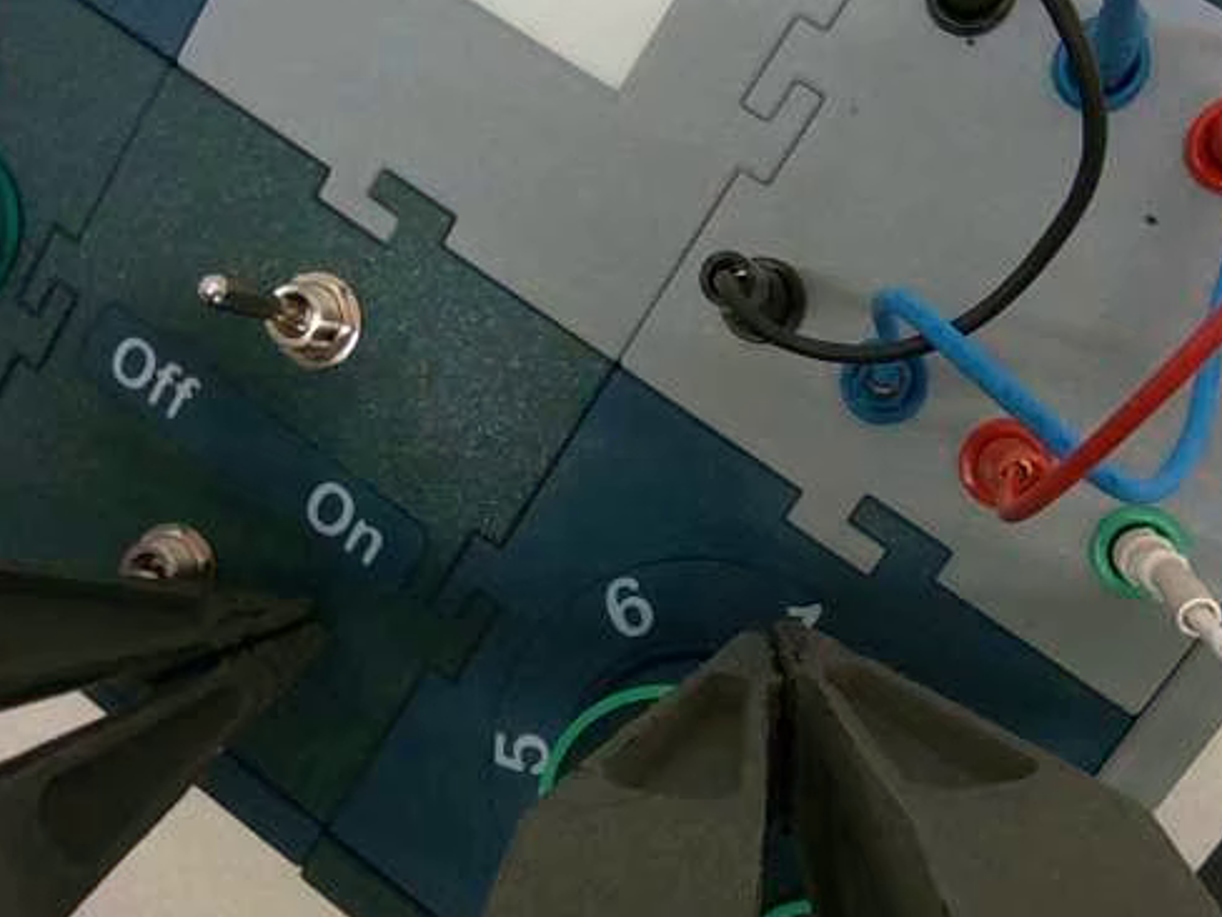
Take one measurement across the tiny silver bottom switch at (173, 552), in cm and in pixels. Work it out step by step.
Physical span: about 1.6 cm
Edge pixels: (123, 552), (214, 552)
Span in the image = 214 - 123 = 91 px
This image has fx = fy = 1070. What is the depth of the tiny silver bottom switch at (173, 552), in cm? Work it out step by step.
Distance from the camera = focal length * physical span / span in the image = 1070 * 1.6 / 91 = 18.8 cm
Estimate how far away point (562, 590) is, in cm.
18.0
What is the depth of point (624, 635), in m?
0.178
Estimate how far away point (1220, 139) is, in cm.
15.1
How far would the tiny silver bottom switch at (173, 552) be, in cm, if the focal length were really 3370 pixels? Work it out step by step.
Distance from the camera = focal length * physical span / span in the image = 3370 * 1.6 / 91 = 59.3 cm
